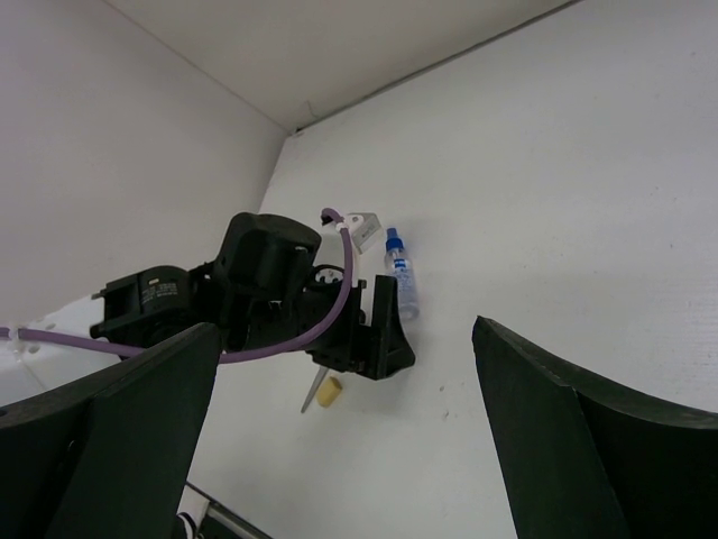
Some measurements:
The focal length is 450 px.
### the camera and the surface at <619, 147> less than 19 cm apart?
No

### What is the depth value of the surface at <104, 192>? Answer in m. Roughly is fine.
0.76 m, roughly.

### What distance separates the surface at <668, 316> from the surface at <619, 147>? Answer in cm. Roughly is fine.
18 cm or so.

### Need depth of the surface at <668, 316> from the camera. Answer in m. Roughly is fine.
It's roughly 0.34 m from the lens.

